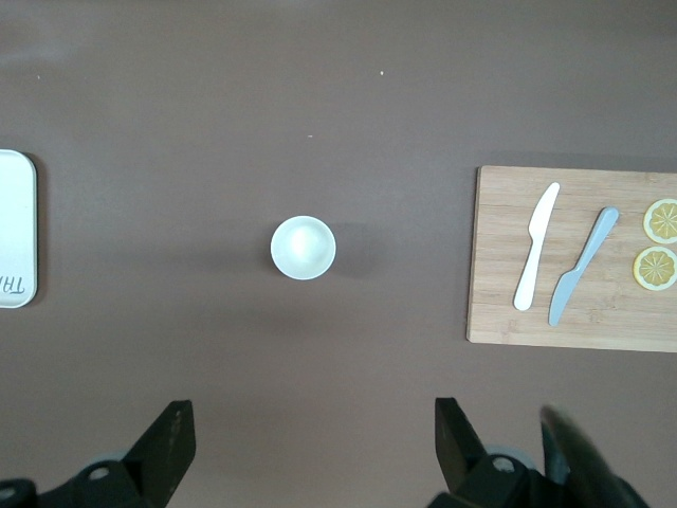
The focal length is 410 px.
the depth at the cup at (304, 247)?
A) 0.536 m
B) 0.908 m
A) 0.536 m

From the surface at (325, 228), how far is the surface at (78, 417)?
A) 0.326 m
B) 0.467 m
B) 0.467 m

i need the depth for the surface at (327, 189)
A) 0.054 m
B) 0.560 m
C) 0.256 m
D) 0.117 m
B) 0.560 m

Verify: the tray at (16, 227) has smaller depth from the camera than the surface at (325, 228).
A) Yes
B) No
B) No

